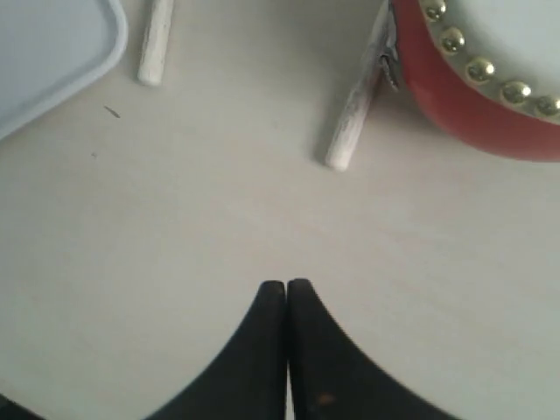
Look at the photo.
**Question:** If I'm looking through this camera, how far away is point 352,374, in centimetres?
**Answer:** Approximately 7.2 centimetres.

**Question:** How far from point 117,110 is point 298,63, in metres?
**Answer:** approx 0.126 metres

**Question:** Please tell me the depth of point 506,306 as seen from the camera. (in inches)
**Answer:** 9.3 inches.

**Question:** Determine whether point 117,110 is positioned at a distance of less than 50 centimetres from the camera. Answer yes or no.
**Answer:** yes

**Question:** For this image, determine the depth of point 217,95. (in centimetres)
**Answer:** 27.5 centimetres from the camera.

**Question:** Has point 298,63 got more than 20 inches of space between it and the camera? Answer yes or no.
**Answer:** no

